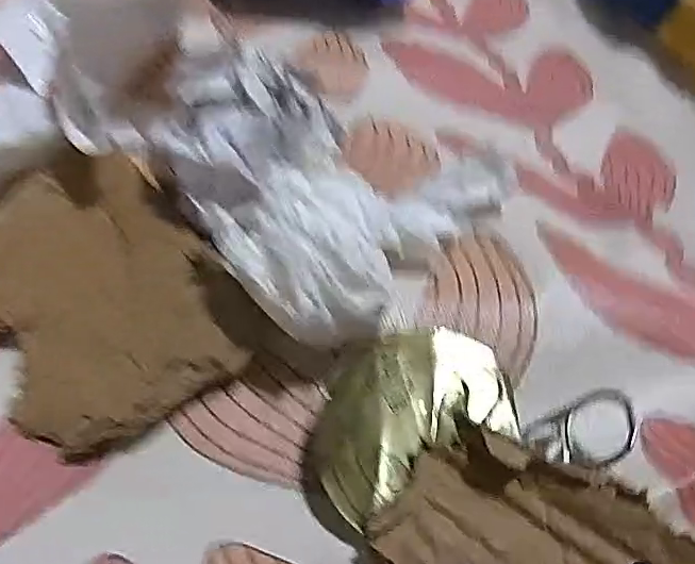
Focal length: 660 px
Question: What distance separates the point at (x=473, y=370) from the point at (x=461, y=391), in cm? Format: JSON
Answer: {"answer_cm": 0.7}

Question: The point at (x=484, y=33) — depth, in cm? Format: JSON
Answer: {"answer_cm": 31.0}

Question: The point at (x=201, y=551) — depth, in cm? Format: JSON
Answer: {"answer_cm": 13.1}

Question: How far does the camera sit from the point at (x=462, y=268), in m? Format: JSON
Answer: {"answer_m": 0.182}

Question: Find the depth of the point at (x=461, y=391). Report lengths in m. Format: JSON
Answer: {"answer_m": 0.151}

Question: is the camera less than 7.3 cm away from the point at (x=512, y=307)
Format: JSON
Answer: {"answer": false}

